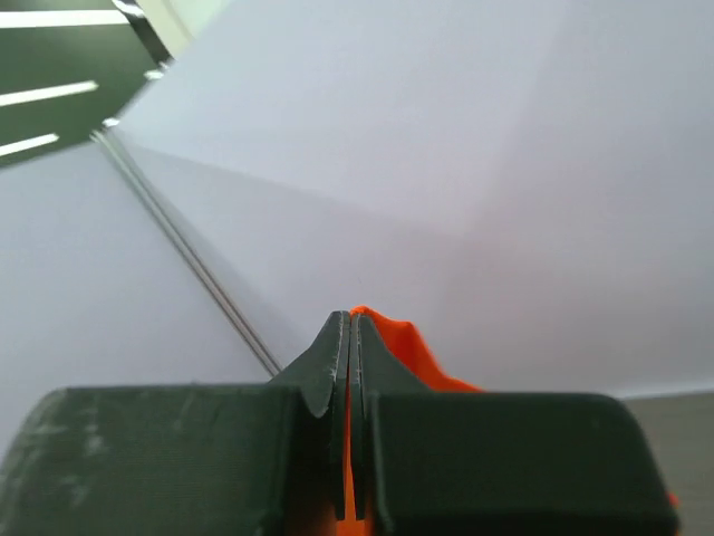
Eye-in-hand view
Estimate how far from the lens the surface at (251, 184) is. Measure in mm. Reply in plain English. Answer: Roughly 905 mm.
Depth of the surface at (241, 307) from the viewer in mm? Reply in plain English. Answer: Roughly 1118 mm.
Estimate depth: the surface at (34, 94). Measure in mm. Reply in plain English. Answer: It's roughly 2311 mm from the lens.
